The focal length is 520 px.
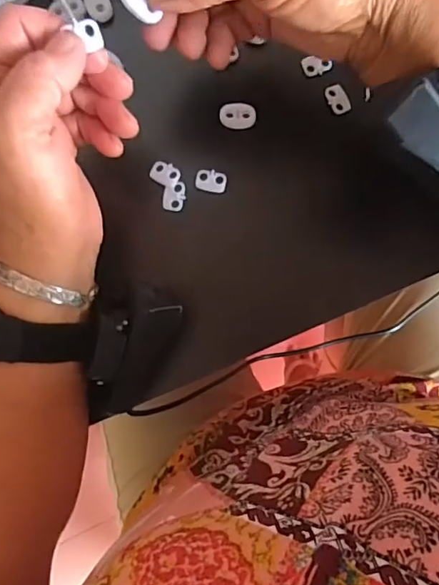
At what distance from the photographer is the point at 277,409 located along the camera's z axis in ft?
1.243

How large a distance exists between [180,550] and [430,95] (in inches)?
8.88

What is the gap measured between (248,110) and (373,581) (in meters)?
0.266

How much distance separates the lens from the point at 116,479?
492mm

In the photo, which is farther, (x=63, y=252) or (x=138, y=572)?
(x=63, y=252)

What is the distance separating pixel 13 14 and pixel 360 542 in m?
0.263

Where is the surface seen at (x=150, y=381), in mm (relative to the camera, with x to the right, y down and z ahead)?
(-40, 53, 307)

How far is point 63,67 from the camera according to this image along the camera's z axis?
0.228 m

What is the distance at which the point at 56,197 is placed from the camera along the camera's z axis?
0.235 metres

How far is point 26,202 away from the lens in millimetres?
228

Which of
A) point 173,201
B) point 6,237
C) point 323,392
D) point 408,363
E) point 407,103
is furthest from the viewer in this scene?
point 408,363

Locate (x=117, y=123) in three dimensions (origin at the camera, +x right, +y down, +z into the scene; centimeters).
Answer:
(-5.3, -8.8, 27.6)

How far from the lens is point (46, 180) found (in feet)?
0.750

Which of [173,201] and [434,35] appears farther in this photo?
[173,201]

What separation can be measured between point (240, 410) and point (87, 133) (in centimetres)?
23.1

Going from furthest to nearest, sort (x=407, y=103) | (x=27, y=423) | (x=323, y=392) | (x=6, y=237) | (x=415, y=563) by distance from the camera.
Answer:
(x=323, y=392), (x=27, y=423), (x=6, y=237), (x=407, y=103), (x=415, y=563)

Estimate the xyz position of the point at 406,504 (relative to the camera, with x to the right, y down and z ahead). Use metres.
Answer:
(0.079, 0.089, 0.210)

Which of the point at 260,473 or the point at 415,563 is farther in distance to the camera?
the point at 260,473

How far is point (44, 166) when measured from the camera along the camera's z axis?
22.6 cm

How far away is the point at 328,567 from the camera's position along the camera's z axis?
191 mm

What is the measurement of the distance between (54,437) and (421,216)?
0.281m

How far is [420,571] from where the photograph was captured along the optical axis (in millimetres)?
186

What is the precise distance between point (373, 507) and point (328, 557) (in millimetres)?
31
